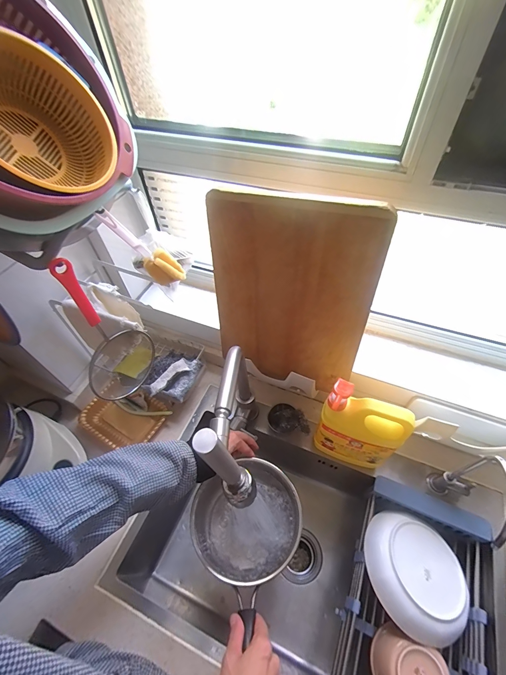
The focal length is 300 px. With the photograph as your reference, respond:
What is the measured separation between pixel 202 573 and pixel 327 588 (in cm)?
29.3

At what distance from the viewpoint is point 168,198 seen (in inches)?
28.31

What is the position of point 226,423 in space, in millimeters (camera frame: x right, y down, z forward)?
(-33, 109, 384)

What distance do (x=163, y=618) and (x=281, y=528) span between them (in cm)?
25.3

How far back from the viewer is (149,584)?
70.2 centimetres

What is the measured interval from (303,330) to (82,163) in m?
0.44

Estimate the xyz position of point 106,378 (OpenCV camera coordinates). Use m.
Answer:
(-0.386, 0.107, 0.796)

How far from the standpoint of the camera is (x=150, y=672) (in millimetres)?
417

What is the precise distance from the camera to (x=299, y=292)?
534 mm

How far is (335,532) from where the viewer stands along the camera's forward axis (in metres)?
0.79

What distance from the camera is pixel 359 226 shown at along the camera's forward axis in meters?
0.43

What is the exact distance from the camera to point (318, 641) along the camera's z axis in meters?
0.67

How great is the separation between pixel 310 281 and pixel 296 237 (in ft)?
0.26

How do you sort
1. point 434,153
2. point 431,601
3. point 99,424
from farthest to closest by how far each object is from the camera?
point 99,424, point 431,601, point 434,153

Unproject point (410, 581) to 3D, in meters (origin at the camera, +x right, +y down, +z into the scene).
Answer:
(0.270, 0.418, 0.518)

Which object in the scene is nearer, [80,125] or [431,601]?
[80,125]

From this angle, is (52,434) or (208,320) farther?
(208,320)

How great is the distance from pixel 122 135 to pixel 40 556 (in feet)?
1.78

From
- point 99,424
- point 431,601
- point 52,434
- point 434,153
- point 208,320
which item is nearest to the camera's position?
point 434,153

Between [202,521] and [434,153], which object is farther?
[202,521]

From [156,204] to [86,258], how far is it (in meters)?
0.20

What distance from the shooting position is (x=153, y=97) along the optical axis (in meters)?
0.70

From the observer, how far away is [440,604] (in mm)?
507
